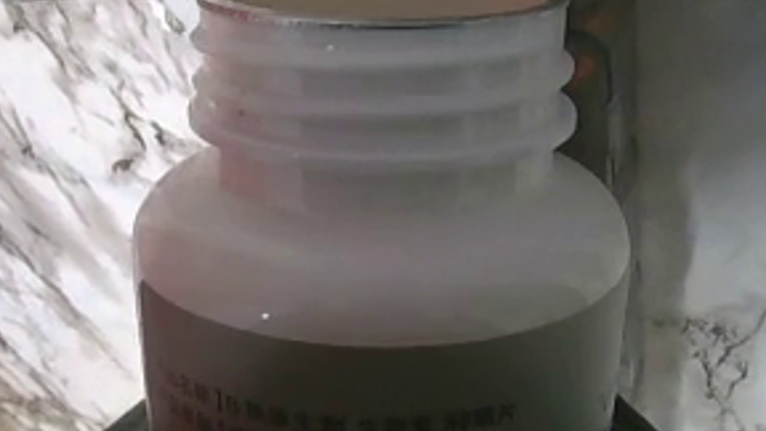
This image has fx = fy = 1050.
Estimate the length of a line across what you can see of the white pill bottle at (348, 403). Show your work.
Real span ≈ 4.5 cm
Edges: (150, 403), (610, 403)
Span in pixels = 610 - 150 = 460 px
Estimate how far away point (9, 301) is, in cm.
33.3
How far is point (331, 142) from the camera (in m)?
0.088
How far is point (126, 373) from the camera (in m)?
0.343
